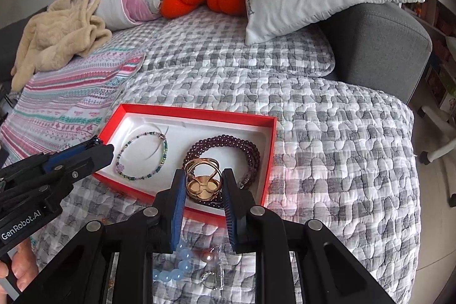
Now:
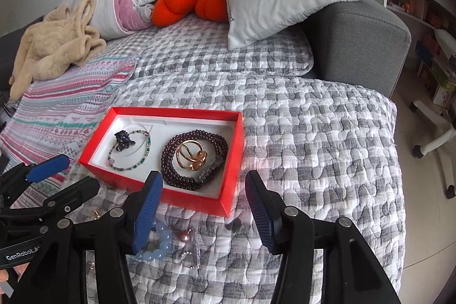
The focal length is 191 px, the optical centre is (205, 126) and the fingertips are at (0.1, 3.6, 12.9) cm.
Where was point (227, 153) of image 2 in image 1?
[261, 162]
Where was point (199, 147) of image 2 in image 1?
[226, 155]
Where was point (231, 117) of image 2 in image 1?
[264, 122]
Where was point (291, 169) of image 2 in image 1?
[321, 181]
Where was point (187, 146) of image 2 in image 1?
[211, 154]
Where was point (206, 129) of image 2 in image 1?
[234, 134]
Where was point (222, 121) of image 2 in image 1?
[253, 126]
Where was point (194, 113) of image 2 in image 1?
[219, 116]
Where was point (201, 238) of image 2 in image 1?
[225, 257]
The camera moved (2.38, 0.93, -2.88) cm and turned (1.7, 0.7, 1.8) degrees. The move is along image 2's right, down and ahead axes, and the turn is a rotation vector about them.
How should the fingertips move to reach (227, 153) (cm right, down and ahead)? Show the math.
Match in image 1: (261, 162)
Lens distortion: small
With the camera's turn undone = (261, 162) rotated by (-1.7, -0.7, -1.8) degrees = (260, 166)
Shift in x = 260 - 227 = 33 px
Pixels from centre = 260 - 205 = 55 px
Depth = (focal length · move right - pixels from centre · move ahead) / shift = (191 · 2.38 - 55 · (-2.88)) / 33 = (454.58 - (-158.4)) / 33 = 612.98 / 33 = 18.6 cm
Right of the camera = (x - centre x) · depth / focal length = (227 - 205) · 18.6 / 191 = 2.1 cm
Down from the camera = (y - centre y) · depth / focal length = (153 - 126) · 18.6 / 191 = 2.6 cm
Offset = (right, down, depth) - fingertips = (2.1, 2.6, 18.6) - (0.1, 3.6, 12.9) = (2.0, -1.0, 5.7) cm
Would closing now pinch that exact spot? no
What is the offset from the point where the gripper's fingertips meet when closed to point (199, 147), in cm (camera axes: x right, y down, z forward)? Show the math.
Match in image 1: (226, 155)
Lens distortion: small
With the camera's turn undone = (226, 155) rotated by (-1.7, -0.7, -1.8) degrees = (225, 160)
Shift in x = 225 - 199 = 26 px
Pixels from centre = 225 - 205 = 20 px
Depth = (focal length · move right - pixels from centre · move ahead) / shift = (191 · 2.38 - 20 · (-2.88)) / 26 = (454.58 - (-57.6)) / 26 = 512.18 / 26 = 19.7 cm
Right of the camera = (x - centre x) · depth / focal length = (199 - 205) · 19.7 / 191 = -0.6 cm
Down from the camera = (y - centre y) · depth / focal length = (147 - 126) · 19.7 / 191 = 2.2 cm
Offset = (right, down, depth) - fingertips = (-0.6, 2.2, 19.7) - (0.1, 3.6, 12.9) = (-0.7, -1.4, 6.8) cm
Would closing now pinch that exact spot? no
